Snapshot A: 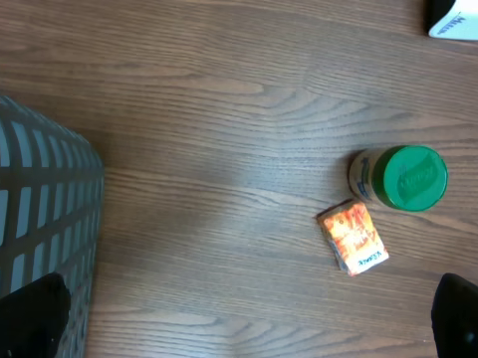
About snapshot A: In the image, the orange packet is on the right.
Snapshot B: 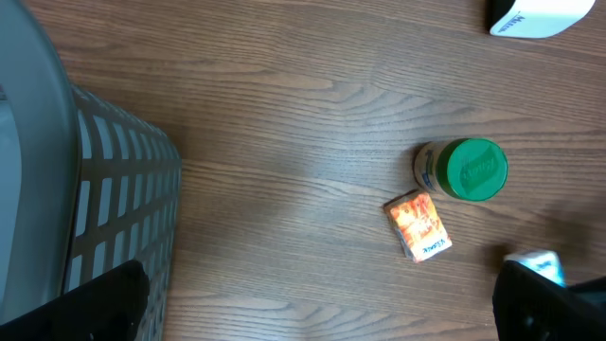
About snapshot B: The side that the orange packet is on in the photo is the right.
